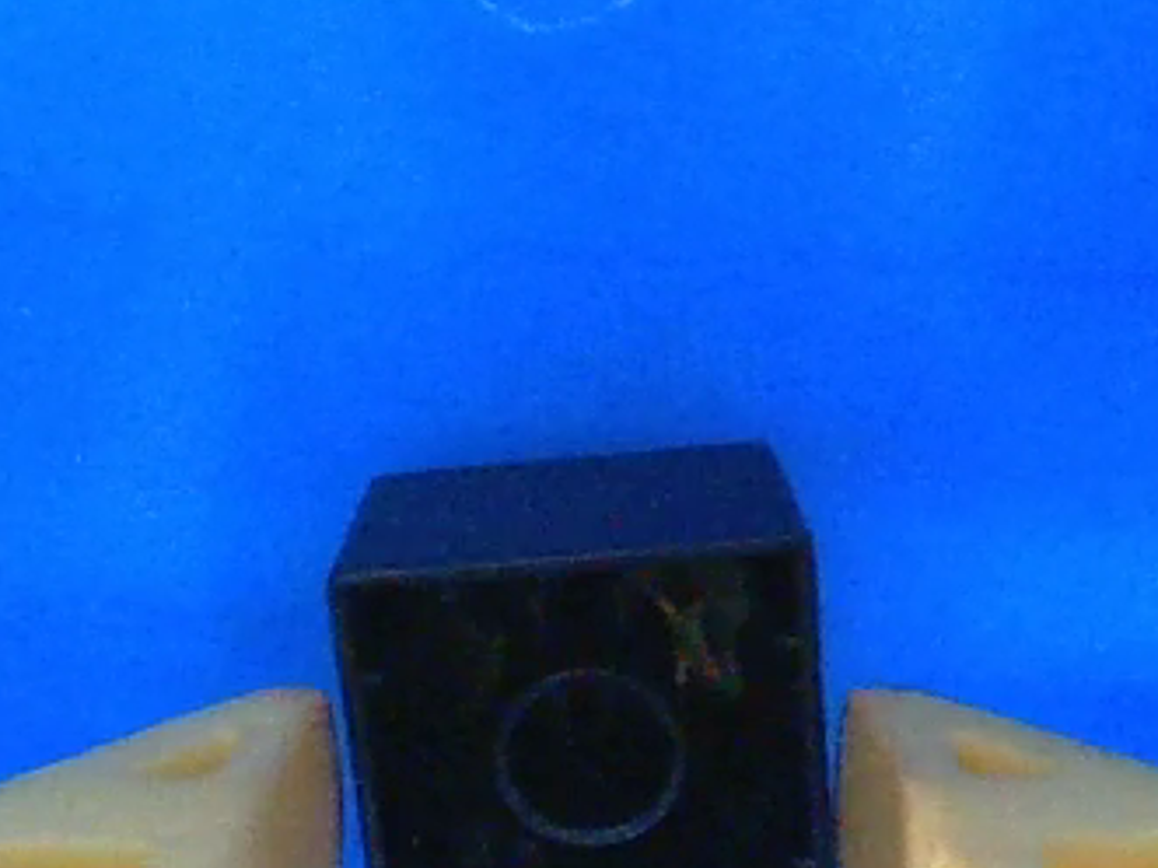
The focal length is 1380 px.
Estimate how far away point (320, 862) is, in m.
0.086
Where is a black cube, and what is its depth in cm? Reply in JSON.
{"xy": [575, 635], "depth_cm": 9.0}
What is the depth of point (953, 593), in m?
0.112
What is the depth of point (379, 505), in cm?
10.1
